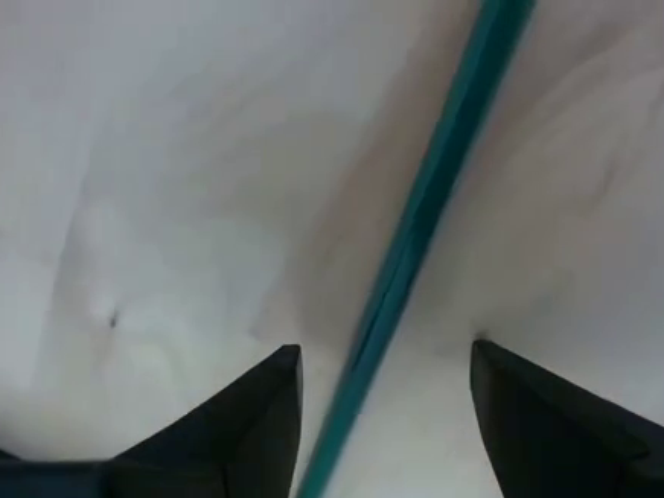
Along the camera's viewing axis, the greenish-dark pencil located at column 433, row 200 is 96 millimeters out.
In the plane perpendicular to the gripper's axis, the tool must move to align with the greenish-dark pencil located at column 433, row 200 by 8 millimeters right and 37 millimeters up.
